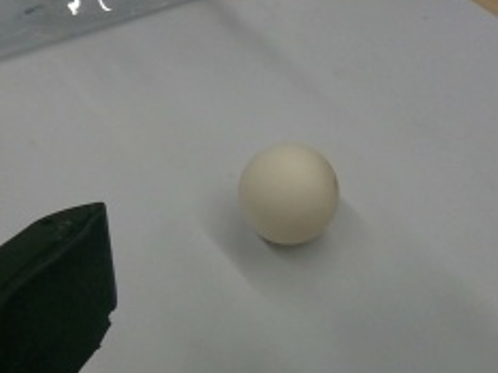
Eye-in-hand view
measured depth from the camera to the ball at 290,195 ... 0.17 metres.
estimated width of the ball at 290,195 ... 0.04 metres.
